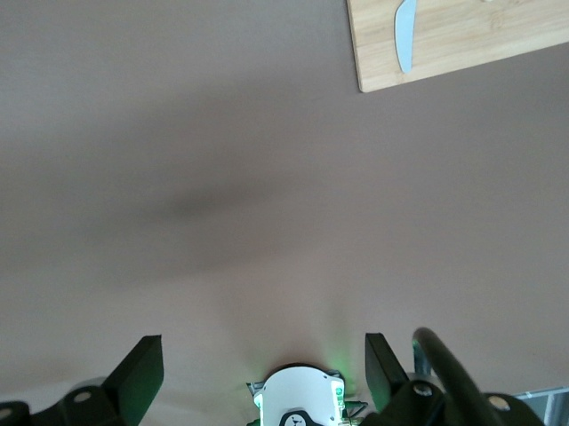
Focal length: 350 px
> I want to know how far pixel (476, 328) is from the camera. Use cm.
Roughly 64.9 cm
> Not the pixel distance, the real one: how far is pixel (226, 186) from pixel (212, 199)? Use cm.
Roughly 2.9 cm
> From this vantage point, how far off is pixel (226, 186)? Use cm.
Roughly 50.3 cm
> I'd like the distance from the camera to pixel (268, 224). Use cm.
Roughly 53.4 cm
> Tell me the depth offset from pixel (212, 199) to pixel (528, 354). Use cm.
Roughly 17.6 cm
